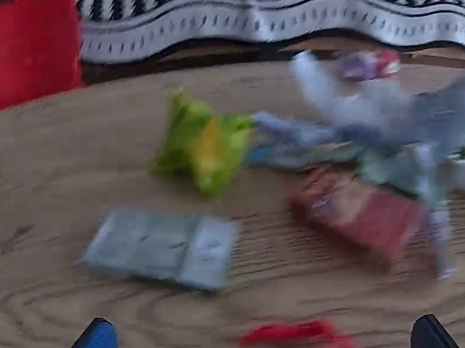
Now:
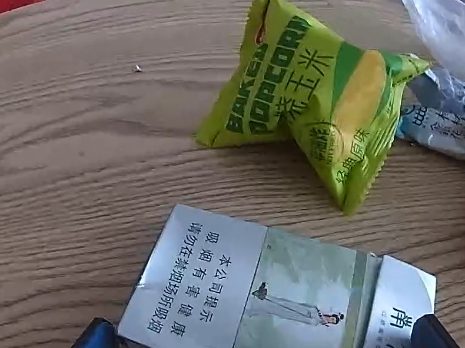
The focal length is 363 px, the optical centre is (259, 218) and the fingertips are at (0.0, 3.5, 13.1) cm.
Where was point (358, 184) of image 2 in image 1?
[217, 185]
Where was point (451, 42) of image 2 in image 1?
[321, 97]
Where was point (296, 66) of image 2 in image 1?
[180, 129]
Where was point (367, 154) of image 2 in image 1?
[223, 170]
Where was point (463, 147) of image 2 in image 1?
[300, 162]
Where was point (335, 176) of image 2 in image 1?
[200, 182]
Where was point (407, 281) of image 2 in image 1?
[219, 228]
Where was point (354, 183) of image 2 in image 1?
[215, 184]
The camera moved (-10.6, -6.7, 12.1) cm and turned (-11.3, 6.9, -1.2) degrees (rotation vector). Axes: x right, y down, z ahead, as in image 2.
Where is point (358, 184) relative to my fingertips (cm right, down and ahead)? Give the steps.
Match in image 1: (217, 185)
Lens distortion: small
With the camera's turn undone = (217, 185) rotated by (11.3, -6.9, 1.2) degrees = (171, 107)
Parallax in x = 171 - 358 = -187 px
Pixels from centre = 171 - 259 = -88 px
Depth = (focal length · move right - pixels from centre · move ahead) / parallax = (363 · (-10.6) - (-88) · 12.1) / (-187) = (-3847.8 - (-1064.8)) / (-187) = -2783 / (-187) = 14.9 cm
Right of the camera ≈ 4.2 cm
Down from the camera ≈ -1.5 cm
Offset = (right, down, depth) - fingertips = (4.2, -1.5, 14.9) - (0.0, 3.5, 13.1) = (4.2, -5.0, 1.8) cm
Between the fingers? no
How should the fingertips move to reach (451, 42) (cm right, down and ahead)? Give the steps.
Match in image 1: (321, 97)
Lens distortion: too large to triangulate
Depth ≈ 19.5 cm
Right of the camera ≈ 12.7 cm
Down from the camera ≈ -11.7 cm
Offset = (right, down, depth) - fingertips = (12.7, -11.7, 19.5) - (0.0, 3.5, 13.1) = (12.7, -15.2, 6.4) cm
Between the fingers? no
